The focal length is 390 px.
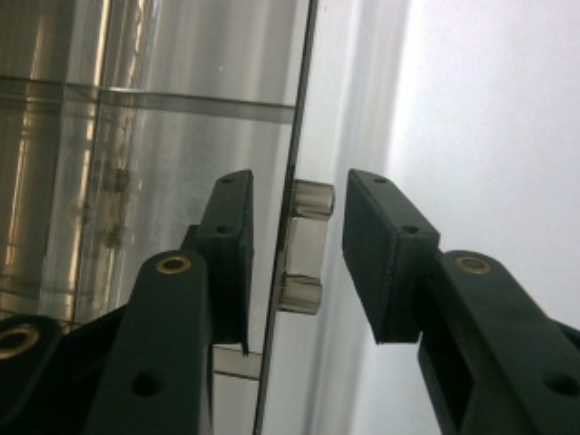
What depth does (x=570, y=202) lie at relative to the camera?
0.138 m

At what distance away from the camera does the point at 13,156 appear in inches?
5.71

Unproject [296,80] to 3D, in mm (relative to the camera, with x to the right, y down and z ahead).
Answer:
(2, -52, 150)

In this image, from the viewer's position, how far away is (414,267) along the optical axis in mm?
79

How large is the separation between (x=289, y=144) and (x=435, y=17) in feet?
0.227

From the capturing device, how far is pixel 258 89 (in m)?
0.152

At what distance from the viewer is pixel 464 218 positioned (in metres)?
0.142

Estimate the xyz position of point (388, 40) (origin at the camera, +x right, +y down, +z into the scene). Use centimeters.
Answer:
(3.6, -6.5, 14.5)

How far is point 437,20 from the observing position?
143mm

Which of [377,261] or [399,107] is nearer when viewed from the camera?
[377,261]

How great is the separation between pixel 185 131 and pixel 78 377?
112 mm

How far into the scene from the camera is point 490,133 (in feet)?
0.463

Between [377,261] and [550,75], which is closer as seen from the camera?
[377,261]

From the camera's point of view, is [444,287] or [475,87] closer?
[444,287]

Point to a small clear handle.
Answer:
[305,245]

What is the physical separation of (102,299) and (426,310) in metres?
0.130

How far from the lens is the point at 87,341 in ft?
0.214
